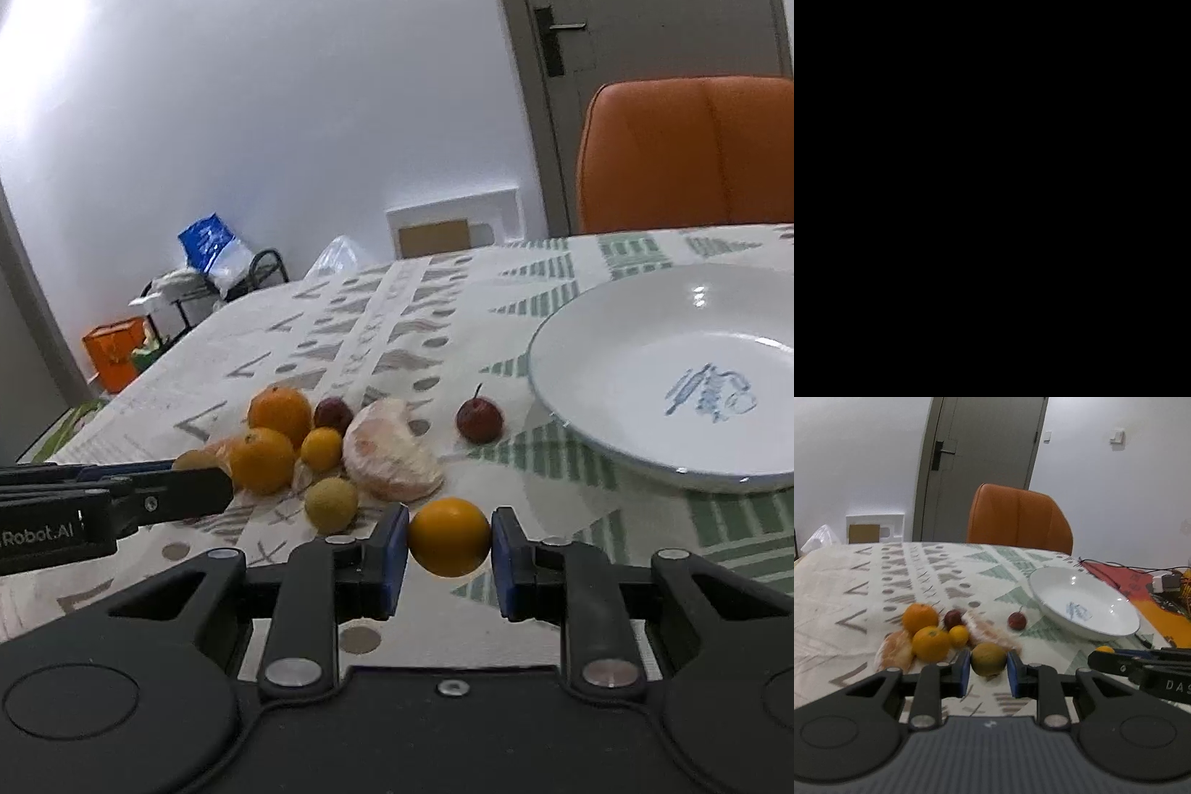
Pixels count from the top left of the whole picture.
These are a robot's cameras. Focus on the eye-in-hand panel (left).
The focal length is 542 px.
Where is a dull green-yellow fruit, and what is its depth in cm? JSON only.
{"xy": [332, 505], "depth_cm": 24.9}
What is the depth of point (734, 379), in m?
0.277
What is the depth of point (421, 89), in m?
1.545
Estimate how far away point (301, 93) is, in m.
1.608
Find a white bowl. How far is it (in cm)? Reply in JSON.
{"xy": [718, 374], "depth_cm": 28.6}
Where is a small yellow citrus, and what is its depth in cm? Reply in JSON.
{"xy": [321, 450], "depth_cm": 29.3}
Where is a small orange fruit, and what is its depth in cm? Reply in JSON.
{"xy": [450, 537], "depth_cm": 12.8}
